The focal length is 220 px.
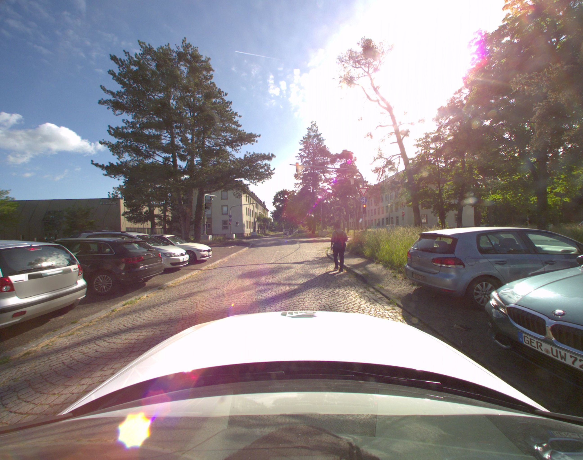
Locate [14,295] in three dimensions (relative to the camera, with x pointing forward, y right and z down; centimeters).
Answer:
(324, -417, 97)

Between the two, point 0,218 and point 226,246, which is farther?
point 0,218

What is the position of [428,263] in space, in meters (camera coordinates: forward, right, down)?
(4.41, 2.69, 0.69)

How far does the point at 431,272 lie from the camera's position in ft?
14.3

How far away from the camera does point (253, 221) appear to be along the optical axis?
222 feet

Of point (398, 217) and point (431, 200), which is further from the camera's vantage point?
point (398, 217)

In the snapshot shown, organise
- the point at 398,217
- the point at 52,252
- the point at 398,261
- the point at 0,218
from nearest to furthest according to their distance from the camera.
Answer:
the point at 52,252 → the point at 398,261 → the point at 0,218 → the point at 398,217

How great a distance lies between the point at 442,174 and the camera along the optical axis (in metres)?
27.8

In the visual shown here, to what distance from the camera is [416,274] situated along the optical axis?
473 cm

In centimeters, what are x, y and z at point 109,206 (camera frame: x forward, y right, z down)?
(5093, -4348, -500)

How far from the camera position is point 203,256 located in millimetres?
11382

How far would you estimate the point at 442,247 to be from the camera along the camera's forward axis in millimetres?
4347

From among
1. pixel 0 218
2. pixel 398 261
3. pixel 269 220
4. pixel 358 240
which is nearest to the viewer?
pixel 398 261

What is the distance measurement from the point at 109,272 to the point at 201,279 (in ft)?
7.74

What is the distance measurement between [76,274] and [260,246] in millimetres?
17144

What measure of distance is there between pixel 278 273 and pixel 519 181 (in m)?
20.4

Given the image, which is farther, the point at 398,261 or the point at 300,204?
the point at 300,204

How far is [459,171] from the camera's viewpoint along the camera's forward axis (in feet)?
68.3

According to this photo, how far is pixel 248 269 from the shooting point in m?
8.70

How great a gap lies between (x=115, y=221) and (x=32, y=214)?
61.8ft

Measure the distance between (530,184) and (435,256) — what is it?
764 inches

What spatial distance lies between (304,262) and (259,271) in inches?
113

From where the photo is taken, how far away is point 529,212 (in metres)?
18.6
